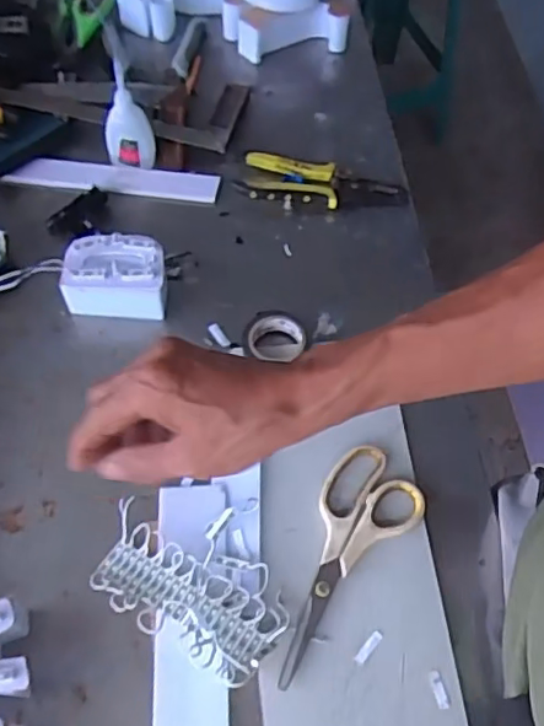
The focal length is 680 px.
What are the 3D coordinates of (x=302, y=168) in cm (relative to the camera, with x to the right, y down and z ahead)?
(3.2, -19.4, 69.8)

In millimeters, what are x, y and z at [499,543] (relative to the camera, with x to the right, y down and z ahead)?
(178, 142, 520)

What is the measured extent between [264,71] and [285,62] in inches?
1.32

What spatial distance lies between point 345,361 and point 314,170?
1.274 ft

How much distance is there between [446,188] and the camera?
6.510ft

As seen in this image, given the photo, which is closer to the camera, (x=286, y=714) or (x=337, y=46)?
(x=286, y=714)

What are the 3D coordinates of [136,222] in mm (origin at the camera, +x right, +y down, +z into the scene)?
(-128, -133, 668)

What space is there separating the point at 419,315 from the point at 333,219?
33.8 centimetres

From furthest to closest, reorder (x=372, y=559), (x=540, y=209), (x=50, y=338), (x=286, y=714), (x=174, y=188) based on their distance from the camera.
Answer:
(x=540, y=209) > (x=174, y=188) > (x=50, y=338) > (x=372, y=559) > (x=286, y=714)

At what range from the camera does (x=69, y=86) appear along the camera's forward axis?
739 mm

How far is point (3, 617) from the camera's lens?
0.441 meters

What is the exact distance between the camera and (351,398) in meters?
0.364

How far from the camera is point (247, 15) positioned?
78.3cm

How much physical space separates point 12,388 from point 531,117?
1783 mm

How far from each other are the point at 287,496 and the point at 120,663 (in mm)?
167

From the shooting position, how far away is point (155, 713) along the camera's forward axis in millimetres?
439

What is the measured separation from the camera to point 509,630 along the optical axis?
1.396 ft

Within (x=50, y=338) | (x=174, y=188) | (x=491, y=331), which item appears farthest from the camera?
(x=174, y=188)

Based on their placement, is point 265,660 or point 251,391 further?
point 265,660

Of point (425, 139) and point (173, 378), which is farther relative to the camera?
point (425, 139)

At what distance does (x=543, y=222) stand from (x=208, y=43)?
120.8cm

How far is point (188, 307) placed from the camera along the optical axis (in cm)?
62.4

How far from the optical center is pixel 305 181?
69.8 centimetres
